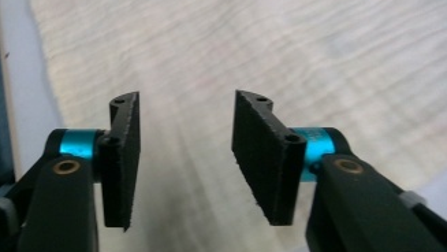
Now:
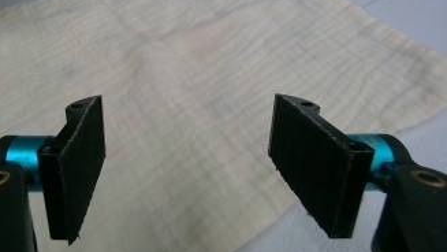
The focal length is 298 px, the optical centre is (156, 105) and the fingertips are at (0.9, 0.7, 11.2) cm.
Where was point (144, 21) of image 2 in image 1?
out of view
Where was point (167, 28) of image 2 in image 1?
out of view
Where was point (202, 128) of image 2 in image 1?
[319, 65]
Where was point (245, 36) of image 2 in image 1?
out of view
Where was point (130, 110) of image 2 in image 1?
[224, 38]
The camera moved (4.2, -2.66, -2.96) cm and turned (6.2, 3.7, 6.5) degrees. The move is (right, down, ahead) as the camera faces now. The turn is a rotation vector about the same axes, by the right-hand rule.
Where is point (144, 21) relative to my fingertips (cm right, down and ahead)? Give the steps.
Same point in image 1: out of view, so can't triangulate
Estimated depth ≈ 26.1 cm
Right of the camera = (x − centre x) × depth / focal length = (144 − 156) × 26.1 / 298 = -1.1 cm
Down from the camera = (y − centre y) × depth / focal length = (21 − 105) × 26.1 / 298 = -7.4 cm
Offset = (right, down, depth) − fingertips = (-1.1, -7.4, 26.1) − (0.9, 0.7, 11.2) = (-2.0, -8.1, 14.9) cm
Between the fingers? no
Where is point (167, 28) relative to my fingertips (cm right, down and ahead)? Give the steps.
Same point in image 1: out of view, so can't triangulate
Estimated depth ≈ 25.1 cm
Right of the camera = (x − centre x) × depth / focal length = (167 − 156) × 25.1 / 298 = 0.9 cm
Down from the camera = (y − centre y) × depth / focal length = (28 − 105) × 25.1 / 298 = -6.5 cm
Offset = (right, down, depth) − fingertips = (0.9, -6.5, 25.1) − (0.9, 0.7, 11.2) = (0.0, -7.2, 13.9) cm
Between the fingers? no
